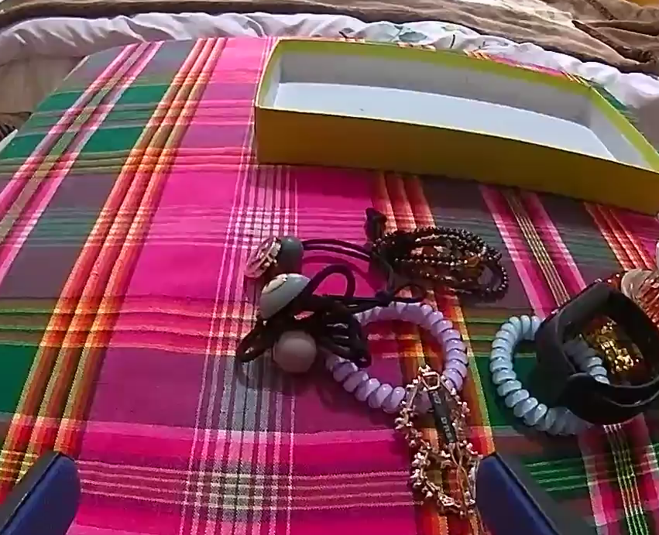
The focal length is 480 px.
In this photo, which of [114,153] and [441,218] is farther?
[114,153]

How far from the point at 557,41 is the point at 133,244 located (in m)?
1.017

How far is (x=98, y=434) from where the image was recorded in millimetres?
139

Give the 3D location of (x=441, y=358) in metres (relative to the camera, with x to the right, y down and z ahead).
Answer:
(0.044, 0.034, 0.177)

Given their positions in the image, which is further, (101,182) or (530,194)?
(530,194)

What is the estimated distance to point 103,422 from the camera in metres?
0.142

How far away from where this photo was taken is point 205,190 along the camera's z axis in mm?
243

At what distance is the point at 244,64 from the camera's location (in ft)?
1.285

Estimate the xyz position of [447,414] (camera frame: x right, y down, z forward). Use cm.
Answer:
(4.0, 4.7, 14.7)

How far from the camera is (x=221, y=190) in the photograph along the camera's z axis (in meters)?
0.244

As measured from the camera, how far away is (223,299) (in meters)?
0.189

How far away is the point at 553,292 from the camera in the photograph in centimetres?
21.1

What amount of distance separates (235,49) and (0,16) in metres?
0.555

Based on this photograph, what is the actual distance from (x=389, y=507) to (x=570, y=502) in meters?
0.066

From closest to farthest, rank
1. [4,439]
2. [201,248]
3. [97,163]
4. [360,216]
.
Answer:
[4,439] < [201,248] < [360,216] < [97,163]

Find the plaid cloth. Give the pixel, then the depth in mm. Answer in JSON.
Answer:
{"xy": [162, 393], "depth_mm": 153}

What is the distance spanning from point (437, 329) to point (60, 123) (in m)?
0.299

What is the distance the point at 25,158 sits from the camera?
0.265 metres

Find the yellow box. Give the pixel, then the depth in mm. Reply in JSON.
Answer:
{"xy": [448, 145], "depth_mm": 254}
